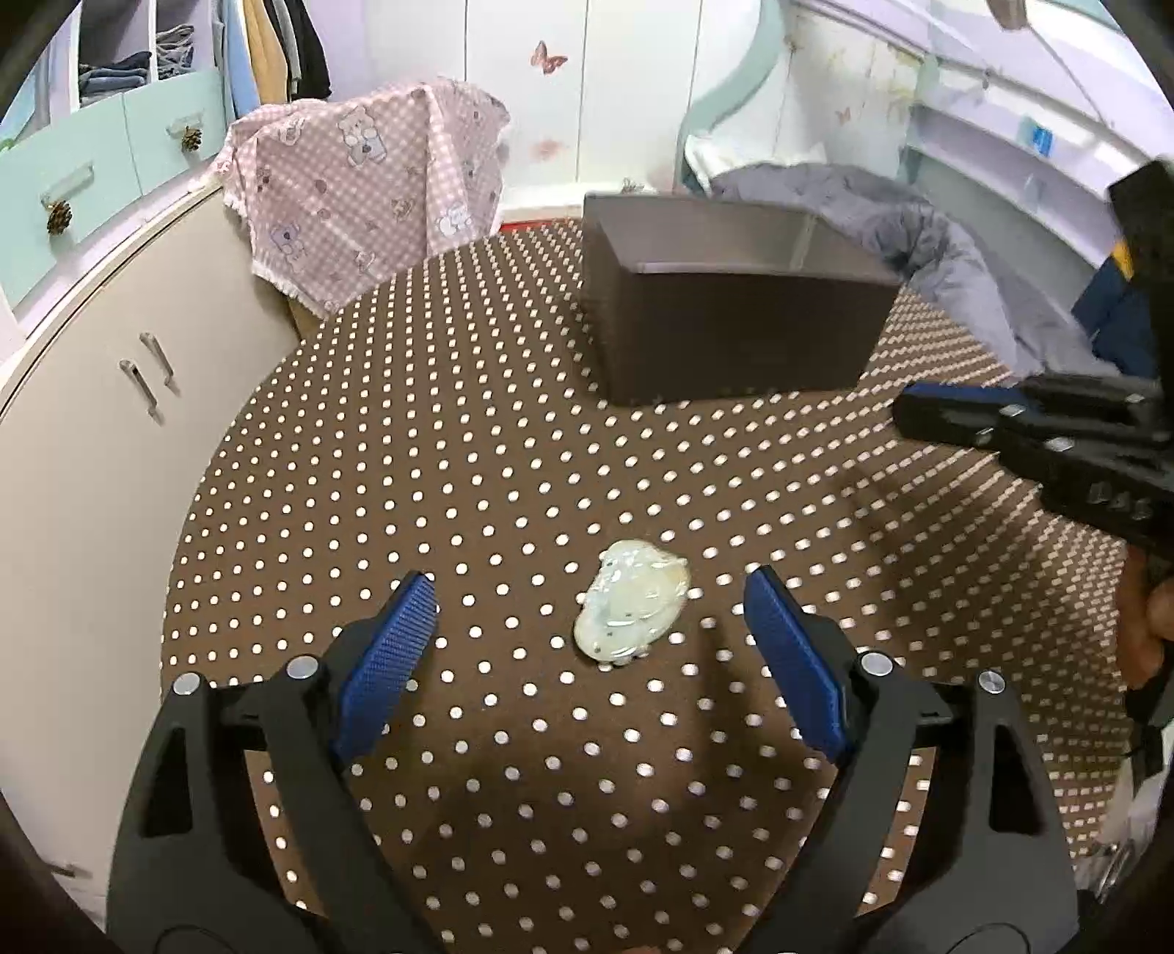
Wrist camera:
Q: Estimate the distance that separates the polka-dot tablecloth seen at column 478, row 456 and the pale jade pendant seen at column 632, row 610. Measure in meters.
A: 0.088 m
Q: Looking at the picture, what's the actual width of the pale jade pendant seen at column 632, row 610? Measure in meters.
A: 0.028 m
